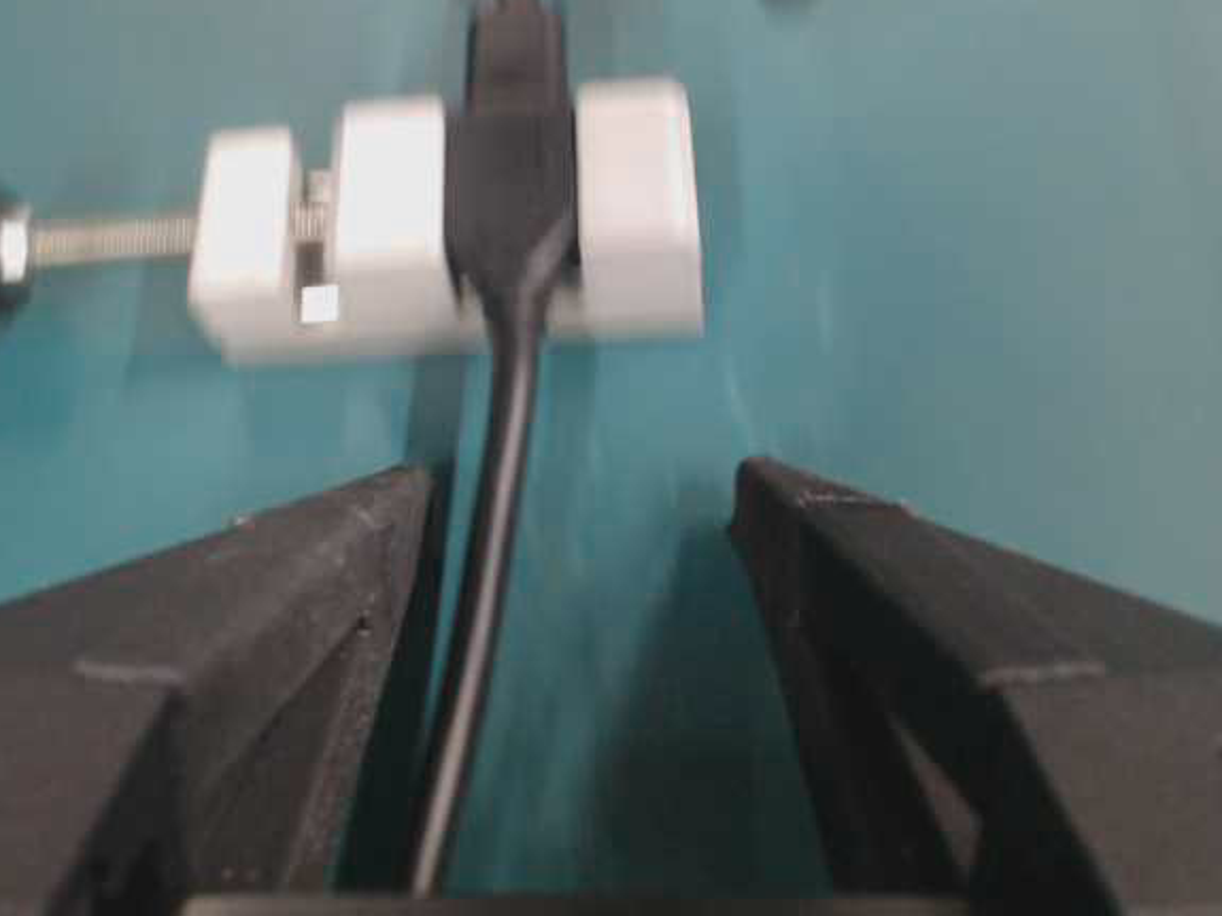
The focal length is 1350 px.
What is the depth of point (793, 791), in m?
0.155
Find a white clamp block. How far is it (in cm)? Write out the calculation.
Position in the image: (243, 268)
Edge pixels: (241, 356), (248, 131)
Apparent size = sqrt((248 - 241)^2 + (356 - 131)^2) = 225 px
Actual size ≈ 3.0 cm
Depth = focal length * actual size / apparent size = 1350 * 3.0 / 225 = 18.0 cm
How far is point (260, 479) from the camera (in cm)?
18.0
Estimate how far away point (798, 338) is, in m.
0.182
